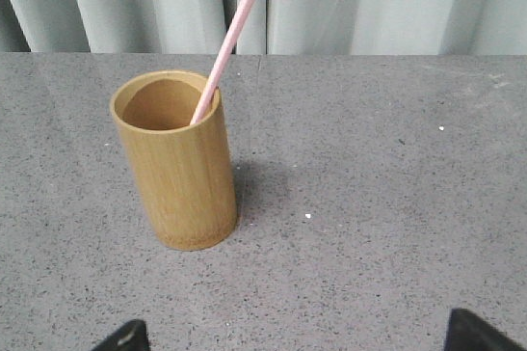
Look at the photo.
4 cm wide hole, the bamboo cup pass or not
A) No
B) Yes
A
Longest side of the bamboo cup — how long?
A) 30 cm
B) 62 cm
C) 130 cm
D) 14 cm
D
The bamboo cup — depth?
A) 33 cm
B) 102 cm
C) 48 cm
D) 70 cm
A
